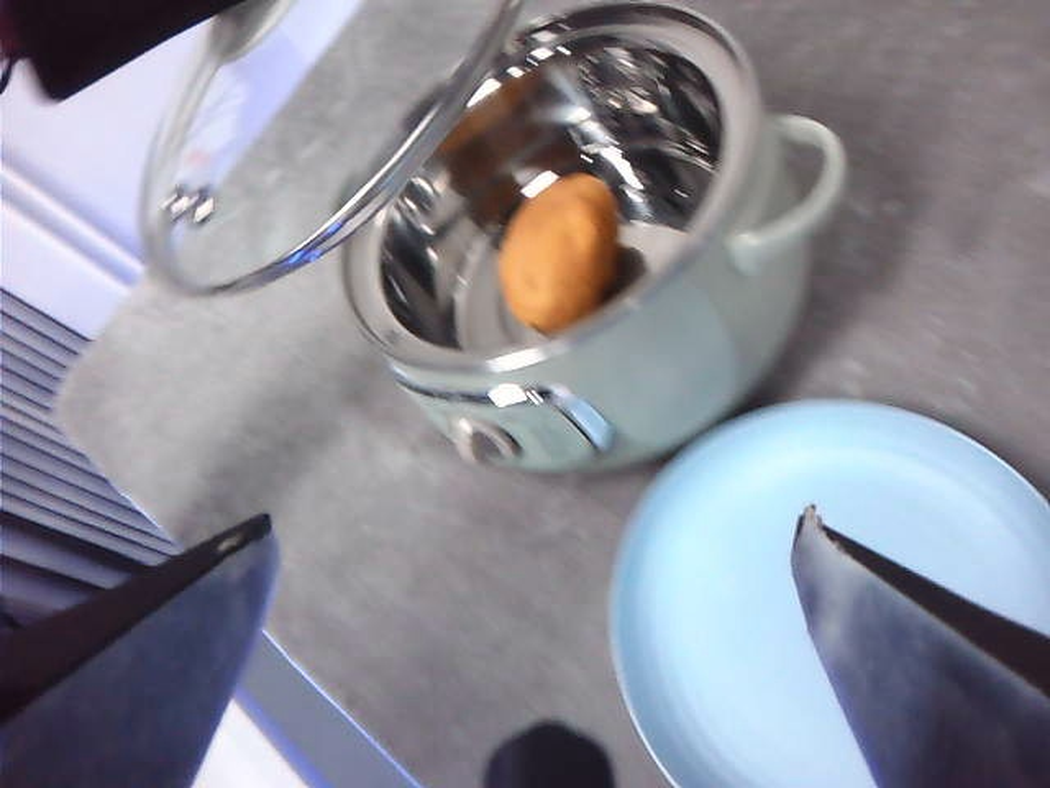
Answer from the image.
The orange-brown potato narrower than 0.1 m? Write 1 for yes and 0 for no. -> 1
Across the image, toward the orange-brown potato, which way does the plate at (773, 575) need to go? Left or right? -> left
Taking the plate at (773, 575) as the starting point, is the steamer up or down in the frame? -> up
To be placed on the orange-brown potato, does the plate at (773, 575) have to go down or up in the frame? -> up
